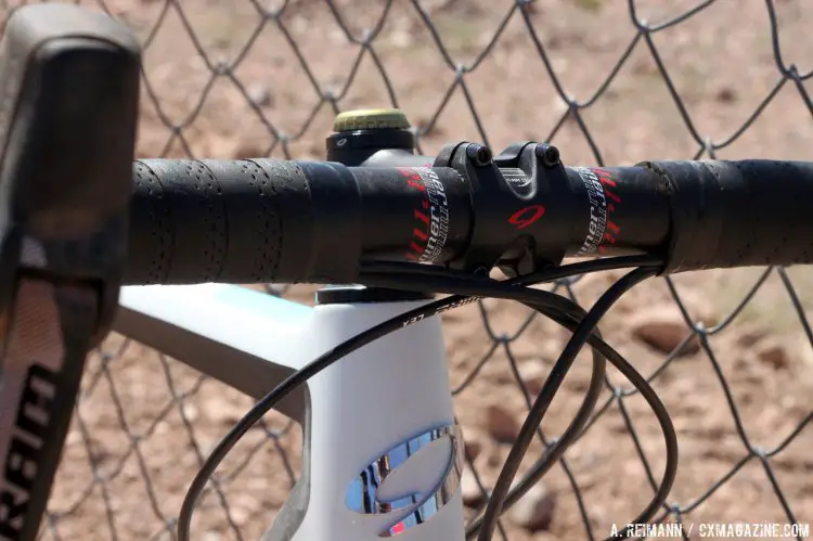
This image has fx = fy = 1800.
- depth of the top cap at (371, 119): 81.5cm
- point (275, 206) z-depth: 67.9cm
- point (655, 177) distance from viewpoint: 75.8cm
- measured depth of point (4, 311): 57.3cm
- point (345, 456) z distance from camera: 79.6cm
